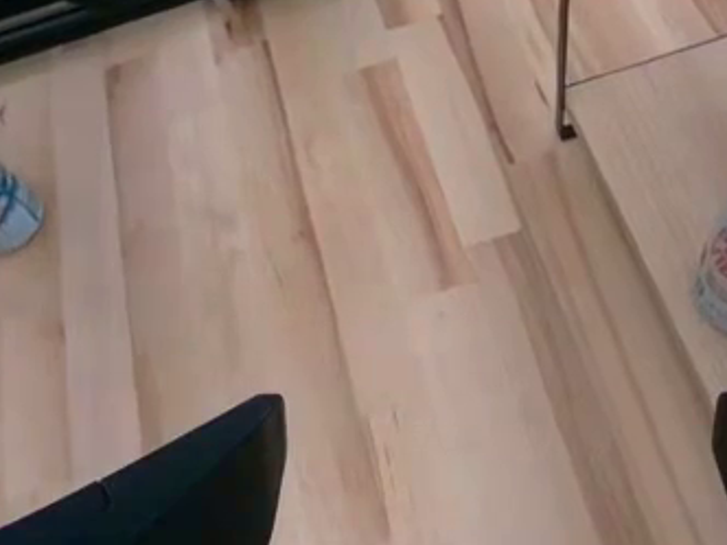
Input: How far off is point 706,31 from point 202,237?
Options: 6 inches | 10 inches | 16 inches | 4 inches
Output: 16 inches
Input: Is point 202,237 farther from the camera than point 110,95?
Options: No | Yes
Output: No
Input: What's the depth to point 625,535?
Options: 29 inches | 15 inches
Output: 15 inches
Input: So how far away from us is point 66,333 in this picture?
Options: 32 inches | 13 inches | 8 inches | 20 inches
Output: 20 inches
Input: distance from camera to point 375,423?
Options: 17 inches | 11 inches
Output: 17 inches
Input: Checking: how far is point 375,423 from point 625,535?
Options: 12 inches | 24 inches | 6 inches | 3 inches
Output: 6 inches
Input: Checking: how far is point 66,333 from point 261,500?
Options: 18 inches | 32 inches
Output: 18 inches
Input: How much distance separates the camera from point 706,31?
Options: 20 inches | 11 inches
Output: 20 inches
